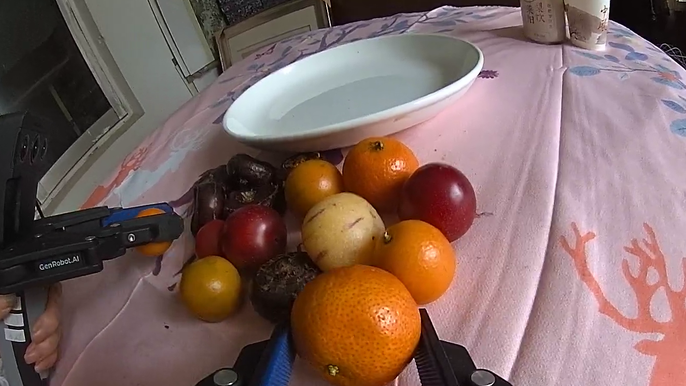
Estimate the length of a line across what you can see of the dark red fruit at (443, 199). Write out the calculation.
True size ≈ 3.7 cm
Edge pixels: (405, 183), (475, 214)
Apparent size = √((475 − 405)² + (214 − 183)²) = 77 px
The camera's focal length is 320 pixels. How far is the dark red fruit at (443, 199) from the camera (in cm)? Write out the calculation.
Depth = focal length × true size / apparent size = 320 × 3.7 / 77 = 15.4 cm
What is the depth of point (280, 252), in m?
0.175
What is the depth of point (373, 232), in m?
0.144
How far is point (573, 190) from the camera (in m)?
0.153
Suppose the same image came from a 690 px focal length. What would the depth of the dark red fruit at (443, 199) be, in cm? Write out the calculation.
Depth = focal length × true size / apparent size = 690 × 3.7 / 77 = 33.2 cm
